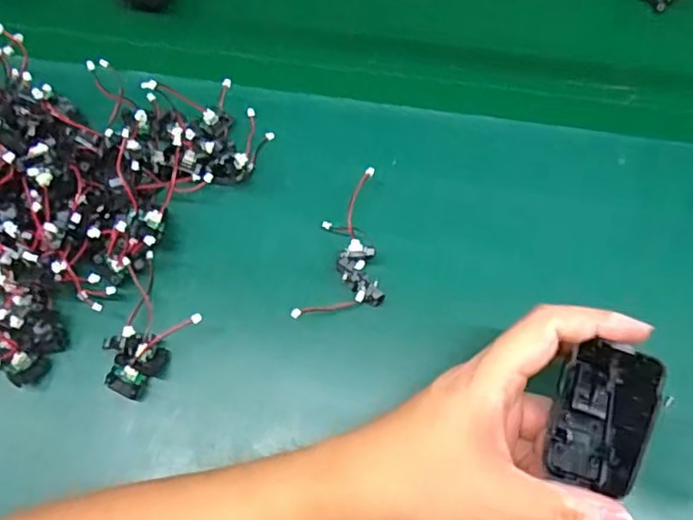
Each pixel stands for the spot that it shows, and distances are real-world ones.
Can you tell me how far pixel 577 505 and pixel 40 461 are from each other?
0.28 m

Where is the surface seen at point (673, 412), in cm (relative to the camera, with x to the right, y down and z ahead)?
(18.5, 8.6, 35.1)

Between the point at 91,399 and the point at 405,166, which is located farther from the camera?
the point at 405,166

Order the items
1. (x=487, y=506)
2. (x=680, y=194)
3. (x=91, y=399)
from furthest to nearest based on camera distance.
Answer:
(x=680, y=194) → (x=91, y=399) → (x=487, y=506)

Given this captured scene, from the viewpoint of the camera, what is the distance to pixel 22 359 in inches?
13.74

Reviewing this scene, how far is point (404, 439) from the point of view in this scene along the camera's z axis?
289 mm

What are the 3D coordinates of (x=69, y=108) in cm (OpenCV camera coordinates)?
(-18.1, -9.9, 40.5)

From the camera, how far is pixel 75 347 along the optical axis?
0.36 m

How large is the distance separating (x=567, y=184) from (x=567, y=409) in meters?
0.16

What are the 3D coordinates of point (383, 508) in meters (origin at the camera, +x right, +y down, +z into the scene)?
(0.016, 0.111, 0.279)

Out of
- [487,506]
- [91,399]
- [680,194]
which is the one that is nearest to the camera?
[487,506]

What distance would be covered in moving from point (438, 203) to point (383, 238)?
46mm

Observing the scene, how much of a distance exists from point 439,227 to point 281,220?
10.1 centimetres

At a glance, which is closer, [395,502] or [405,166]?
[395,502]

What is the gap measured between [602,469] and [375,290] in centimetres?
14.9

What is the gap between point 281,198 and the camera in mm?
397

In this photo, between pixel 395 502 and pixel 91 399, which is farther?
pixel 91 399

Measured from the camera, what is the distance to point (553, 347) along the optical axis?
28.8 centimetres

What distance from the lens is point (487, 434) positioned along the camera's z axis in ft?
0.92

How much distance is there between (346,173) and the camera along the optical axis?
40.1cm

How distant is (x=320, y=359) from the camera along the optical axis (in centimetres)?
36.6

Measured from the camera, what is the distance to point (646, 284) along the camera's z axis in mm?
383

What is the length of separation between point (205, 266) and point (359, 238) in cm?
9.7
